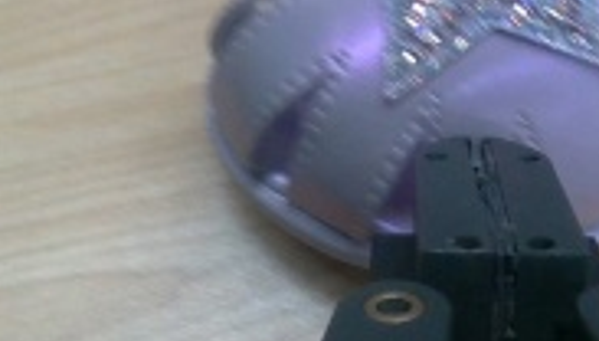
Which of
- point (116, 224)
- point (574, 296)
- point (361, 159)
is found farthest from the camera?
point (116, 224)

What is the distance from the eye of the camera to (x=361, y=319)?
7.3 centimetres

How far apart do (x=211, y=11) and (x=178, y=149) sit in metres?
0.032

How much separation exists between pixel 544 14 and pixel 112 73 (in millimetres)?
85

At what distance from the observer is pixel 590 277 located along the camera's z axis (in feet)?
0.270

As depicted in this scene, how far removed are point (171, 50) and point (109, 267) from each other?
1.82 inches

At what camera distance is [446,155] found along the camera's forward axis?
10.1 cm

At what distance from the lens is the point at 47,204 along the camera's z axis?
0.139m

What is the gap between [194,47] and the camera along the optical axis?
152 millimetres

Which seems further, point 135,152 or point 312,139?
point 135,152

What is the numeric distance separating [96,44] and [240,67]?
0.145 feet

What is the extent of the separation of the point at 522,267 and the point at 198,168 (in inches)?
3.05

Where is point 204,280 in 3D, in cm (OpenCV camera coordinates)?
(-1.6, 2.0, 13.1)

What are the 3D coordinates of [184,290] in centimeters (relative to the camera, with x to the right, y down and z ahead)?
(-2.0, 2.1, 13.0)

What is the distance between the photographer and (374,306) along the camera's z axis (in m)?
0.076

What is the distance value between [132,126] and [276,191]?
0.035 meters

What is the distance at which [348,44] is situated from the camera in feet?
0.383

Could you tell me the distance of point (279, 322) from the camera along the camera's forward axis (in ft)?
0.416

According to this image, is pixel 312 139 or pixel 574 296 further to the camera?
pixel 312 139

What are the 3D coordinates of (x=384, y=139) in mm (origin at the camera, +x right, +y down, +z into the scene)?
(14, -5, 111)

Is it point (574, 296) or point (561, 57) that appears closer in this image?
point (574, 296)

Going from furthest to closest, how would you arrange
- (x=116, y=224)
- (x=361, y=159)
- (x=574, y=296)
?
(x=116, y=224)
(x=361, y=159)
(x=574, y=296)

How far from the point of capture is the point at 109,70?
0.151 m
